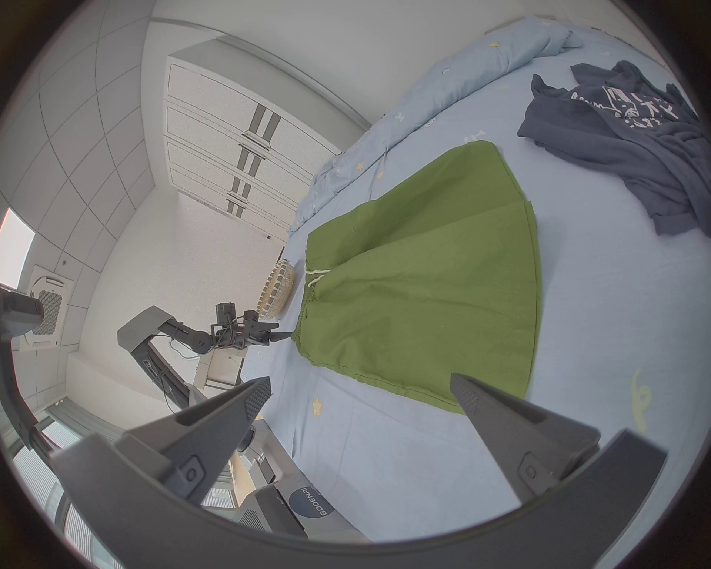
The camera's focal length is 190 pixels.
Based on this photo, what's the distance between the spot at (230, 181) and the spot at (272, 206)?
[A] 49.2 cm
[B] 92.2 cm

A

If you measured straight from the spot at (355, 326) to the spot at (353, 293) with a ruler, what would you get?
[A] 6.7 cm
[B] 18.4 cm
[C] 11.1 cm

A

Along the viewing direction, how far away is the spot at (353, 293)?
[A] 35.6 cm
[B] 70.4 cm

A

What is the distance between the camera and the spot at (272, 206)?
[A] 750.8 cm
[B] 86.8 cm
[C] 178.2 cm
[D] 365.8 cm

C

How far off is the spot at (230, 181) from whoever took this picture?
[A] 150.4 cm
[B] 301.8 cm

A

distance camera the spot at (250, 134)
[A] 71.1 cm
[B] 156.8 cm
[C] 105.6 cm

C

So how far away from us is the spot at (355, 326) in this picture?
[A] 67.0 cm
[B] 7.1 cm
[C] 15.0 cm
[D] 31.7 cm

D

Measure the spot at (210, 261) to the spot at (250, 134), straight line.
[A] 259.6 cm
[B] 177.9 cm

A

